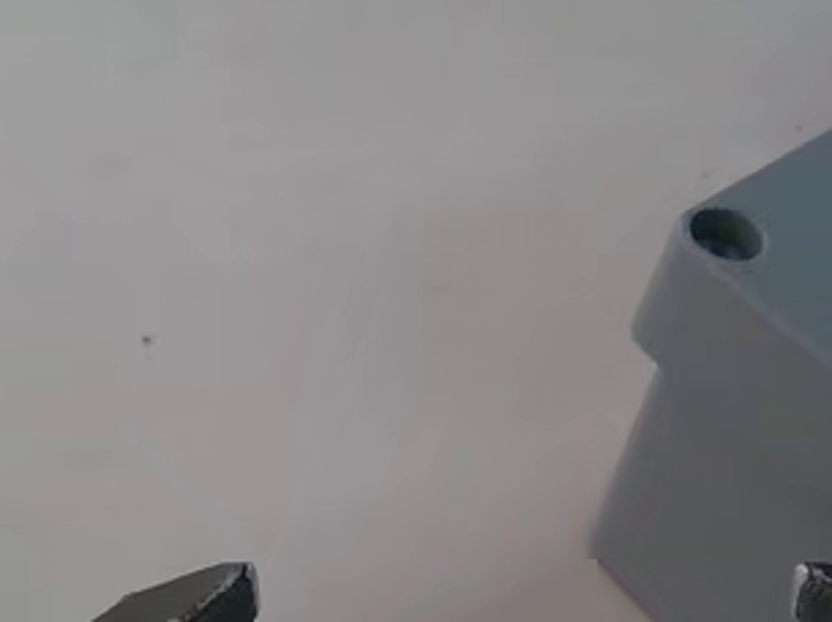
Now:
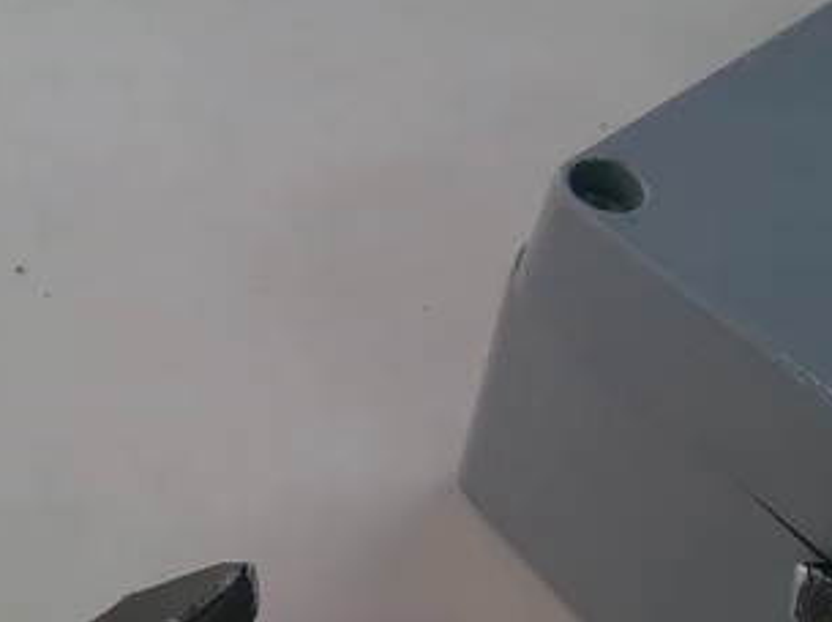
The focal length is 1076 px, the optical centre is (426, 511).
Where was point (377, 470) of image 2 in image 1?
[511, 533]
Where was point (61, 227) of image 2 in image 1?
[184, 290]
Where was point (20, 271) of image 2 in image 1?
[147, 335]
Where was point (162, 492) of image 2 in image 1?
[301, 559]
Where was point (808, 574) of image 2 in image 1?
on the gripper
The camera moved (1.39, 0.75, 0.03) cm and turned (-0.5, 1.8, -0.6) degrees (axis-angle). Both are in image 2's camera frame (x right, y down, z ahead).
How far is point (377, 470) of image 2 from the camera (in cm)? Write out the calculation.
Match in image 1: (511, 533)
Lens distortion: small
With the camera's turn undone = (511, 533) rotated by (0.5, -1.8, 0.6) degrees = (477, 524)
Disparity in x = 477 - 377 = 100 px
Pixels from centre = 477 - 426 = 51 px
Depth = (focal length * move right - pixels from centre * move ahead) / disparity = (1076 * 1.39 - 51 * 0.03) / 100 = (1495.64 - 1.53) / 100 = 1494.11 / 100 = 14.9 cm
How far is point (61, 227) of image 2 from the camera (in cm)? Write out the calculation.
Match in image 1: (184, 290)
Lens distortion: small
With the camera's turn undone = (184, 290) rotated by (0.5, -1.8, 0.6) degrees = (150, 276)
Disparity in x = 150 - 61 = 89 px
Pixels from centre = 150 - 426 = -276 px
Depth = (focal length * move right - pixels from centre * move ahead) / disparity = (1076 * 1.39 - (-276) * 0.03) / 89 = (1495.64 - (-8.28)) / 89 = 1503.92 / 89 = 16.9 cm
